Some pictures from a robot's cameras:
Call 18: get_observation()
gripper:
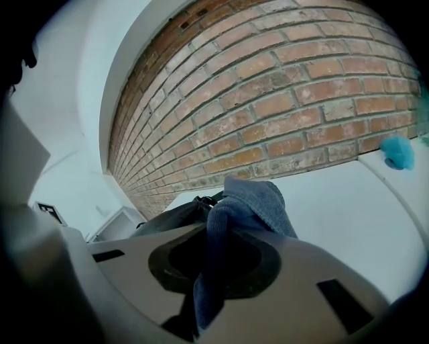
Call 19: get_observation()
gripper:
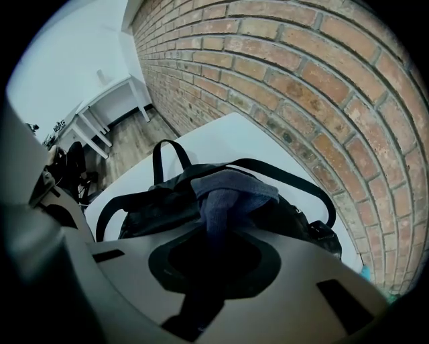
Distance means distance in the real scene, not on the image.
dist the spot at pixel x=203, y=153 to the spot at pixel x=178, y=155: 6.6 centimetres.
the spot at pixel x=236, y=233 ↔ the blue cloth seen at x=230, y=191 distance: 4.0 centimetres.
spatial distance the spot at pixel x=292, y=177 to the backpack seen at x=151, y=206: 32.2 centimetres.
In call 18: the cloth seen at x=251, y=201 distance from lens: 7.9 centimetres.
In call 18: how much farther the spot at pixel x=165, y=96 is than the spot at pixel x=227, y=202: 23.8 centimetres.
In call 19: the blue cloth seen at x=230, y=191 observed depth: 9.5 centimetres.
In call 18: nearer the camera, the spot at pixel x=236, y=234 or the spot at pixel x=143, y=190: The spot at pixel x=236, y=234.
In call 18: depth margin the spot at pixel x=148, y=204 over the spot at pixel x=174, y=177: 52.3 centimetres.
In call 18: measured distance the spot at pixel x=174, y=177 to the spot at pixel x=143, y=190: 65.0 centimetres.
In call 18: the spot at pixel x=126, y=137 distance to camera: 57.9 centimetres.
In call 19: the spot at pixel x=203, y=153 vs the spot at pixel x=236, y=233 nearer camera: The spot at pixel x=236, y=233.
